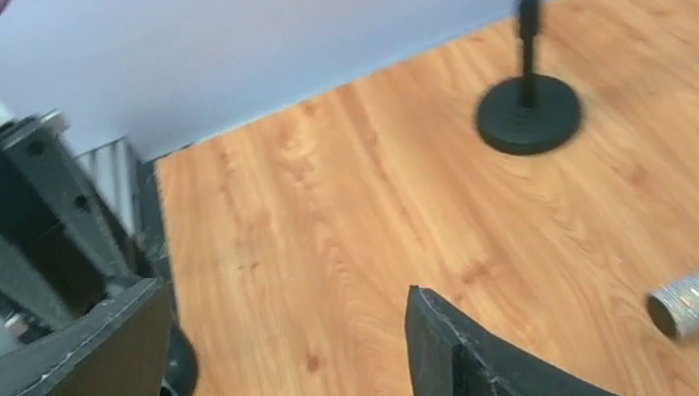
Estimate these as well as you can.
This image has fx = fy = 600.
[request] Check whether the distance from the camera to the point at (x=345, y=174) is below 56in.
[reply] Yes
[request] quick check: the point at (x=101, y=233) or the point at (x=163, y=190) closer to cam?
[reply] The point at (x=101, y=233)
[request] need distance the point at (x=345, y=174) to the point at (x=473, y=281)
Give it in inches.
[reply] 7.6in
[request] What's the spatial distance between the point at (x=663, y=389) and the point at (x=163, y=190)? Give it in inches.
[reply] 21.6in
